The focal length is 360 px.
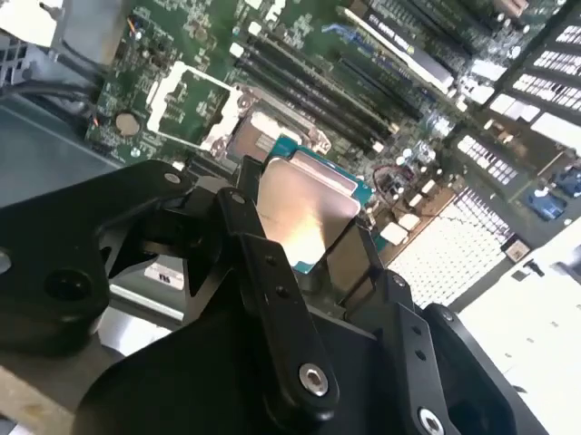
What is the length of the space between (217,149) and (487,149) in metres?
0.23

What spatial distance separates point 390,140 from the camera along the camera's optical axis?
315 mm

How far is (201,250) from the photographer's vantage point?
0.10 metres

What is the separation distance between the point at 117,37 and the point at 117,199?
27.8 cm

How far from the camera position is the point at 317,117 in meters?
0.32

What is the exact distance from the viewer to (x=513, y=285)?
227mm

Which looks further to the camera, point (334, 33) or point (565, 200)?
point (334, 33)

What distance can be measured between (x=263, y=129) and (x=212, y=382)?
0.925 ft

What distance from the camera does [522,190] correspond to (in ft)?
0.79

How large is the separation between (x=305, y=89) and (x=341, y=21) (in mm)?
58

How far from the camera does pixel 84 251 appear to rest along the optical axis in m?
0.07

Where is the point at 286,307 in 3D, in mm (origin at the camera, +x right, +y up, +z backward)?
(-1, -19, -75)

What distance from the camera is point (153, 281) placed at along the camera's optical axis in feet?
0.86

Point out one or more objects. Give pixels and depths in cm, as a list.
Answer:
- cpu (304, 214): 14.0 cm

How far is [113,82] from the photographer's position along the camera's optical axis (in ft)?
1.00

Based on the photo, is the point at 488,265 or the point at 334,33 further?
the point at 334,33

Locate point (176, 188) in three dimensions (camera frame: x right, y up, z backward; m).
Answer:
(-0.032, 0.008, -0.102)

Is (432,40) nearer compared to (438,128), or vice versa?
(432,40)
